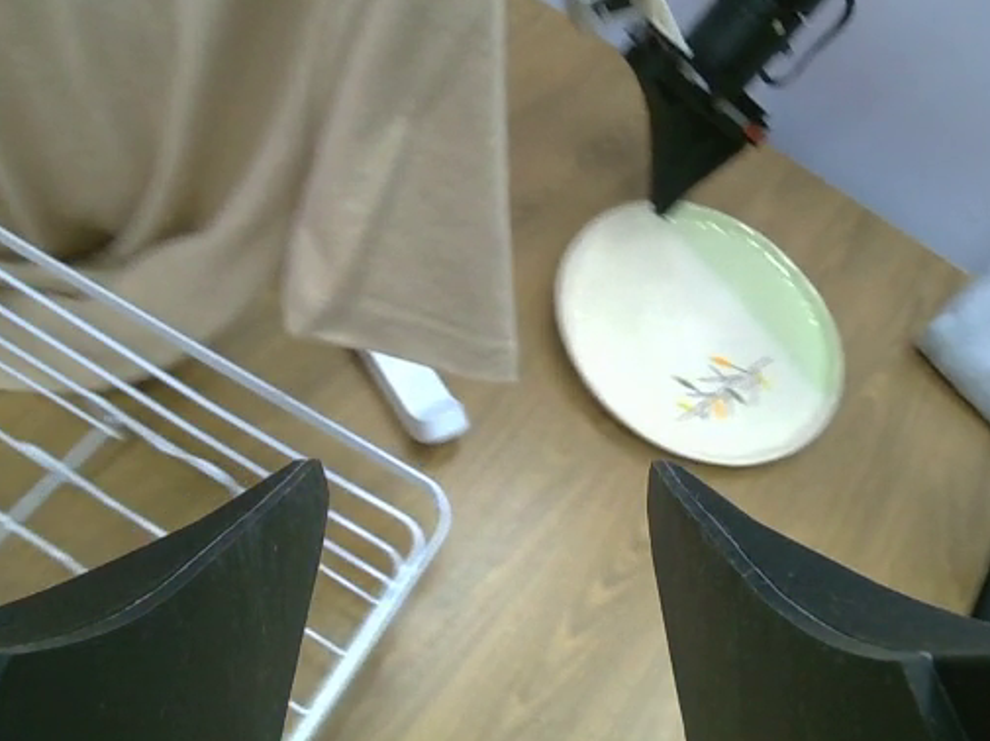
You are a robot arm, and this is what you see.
Question: Based on the photo, is the pale cream plate at <696, 332> narrow enough to grip with fingers that open to 40 cm? Return a boolean.
Answer: True

Question: Horizontal direction for moving the dish rack at <38, 481> to the beige garment at <212, 102>? (left/right)
Answer: right

Question: Could you check if the pale cream plate at <696, 332> is to the left or right of the dish rack at <38, 481> in this image?
Answer: right

Question: quick one: in the image, would the pale cream plate at <696, 332> go down or up to get to the beige garment at <212, 102>?
Answer: up

Question: With the beige garment at <212, 102> as the fixed target, is the dish rack at <38, 481> moved down or up in the image?
Answer: up

Question: The dish rack at <38, 481> stays put; to reach it, must the beige garment at <212, 102> move farther from the camera or closer to it?
Answer: farther

Question: Relative to where the beige garment at <212, 102> is, is the pale cream plate at <696, 332> closer to the lens or farther from it?
Answer: farther

